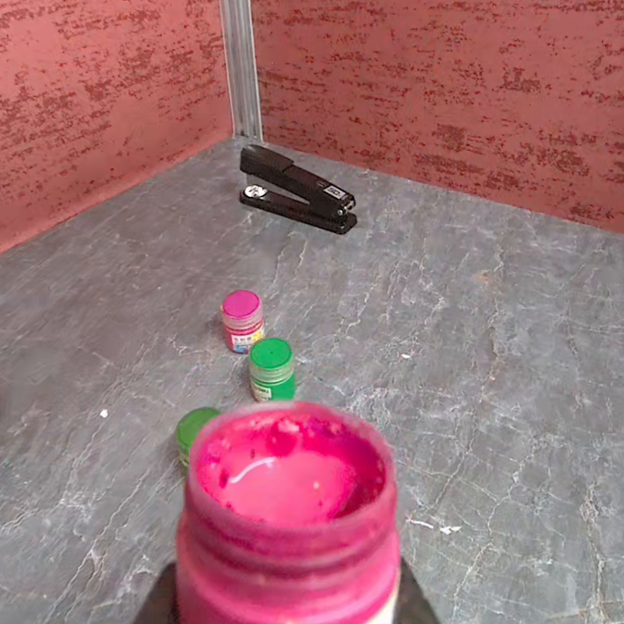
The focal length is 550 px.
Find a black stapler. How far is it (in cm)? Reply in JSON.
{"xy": [295, 199], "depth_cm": 62.2}
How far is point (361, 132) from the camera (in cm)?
77.8
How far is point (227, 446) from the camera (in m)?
0.079
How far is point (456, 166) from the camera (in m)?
0.711
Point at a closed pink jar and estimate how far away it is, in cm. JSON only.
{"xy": [242, 316], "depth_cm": 43.2}
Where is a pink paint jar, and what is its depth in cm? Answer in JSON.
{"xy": [288, 549], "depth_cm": 6.4}
